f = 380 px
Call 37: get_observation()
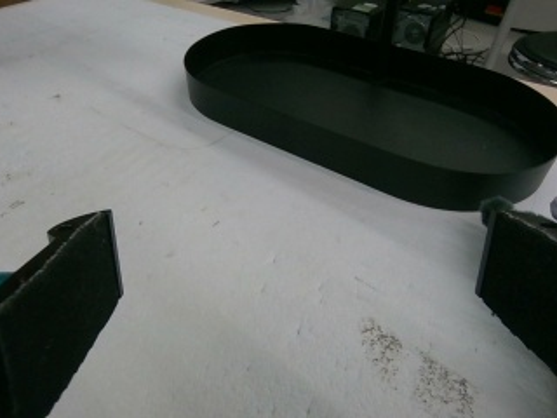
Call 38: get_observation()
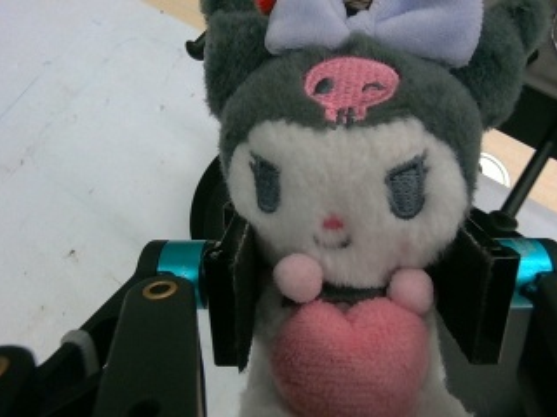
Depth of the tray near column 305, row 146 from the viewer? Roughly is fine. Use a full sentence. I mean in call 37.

The tray near column 305, row 146 has a depth from the camera of 0.26 meters.

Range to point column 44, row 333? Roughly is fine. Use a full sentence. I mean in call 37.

Point column 44, row 333 sits 0.06 meters from the camera.

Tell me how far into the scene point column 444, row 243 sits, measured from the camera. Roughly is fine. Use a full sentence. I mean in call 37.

Seen from the camera, point column 444, row 243 lies at a depth of 0.21 meters.

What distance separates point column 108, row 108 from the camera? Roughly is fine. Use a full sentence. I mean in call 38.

The range from the camera to point column 108, row 108 is 0.38 meters.

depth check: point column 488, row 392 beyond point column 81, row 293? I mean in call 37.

Yes

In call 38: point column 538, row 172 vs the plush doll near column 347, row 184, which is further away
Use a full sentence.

Depth comparison of point column 538, row 172 and the plush doll near column 347, row 184: the farther is point column 538, row 172.

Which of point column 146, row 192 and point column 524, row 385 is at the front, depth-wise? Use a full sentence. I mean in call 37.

From the camera's viewpoint, the closer of point column 146, row 192 and point column 524, row 385 is point column 524, row 385.

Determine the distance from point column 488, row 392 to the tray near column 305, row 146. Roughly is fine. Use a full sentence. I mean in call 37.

The distance of point column 488, row 392 from the tray near column 305, row 146 is about 0.17 meters.

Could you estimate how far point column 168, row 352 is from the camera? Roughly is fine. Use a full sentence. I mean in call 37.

Looking through the camera, point column 168, row 352 is about 0.16 meters away.

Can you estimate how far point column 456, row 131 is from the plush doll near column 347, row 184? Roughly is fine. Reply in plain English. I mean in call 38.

Straight-line distance, the plush doll near column 347, row 184 to point column 456, row 131: 0.02 meters.

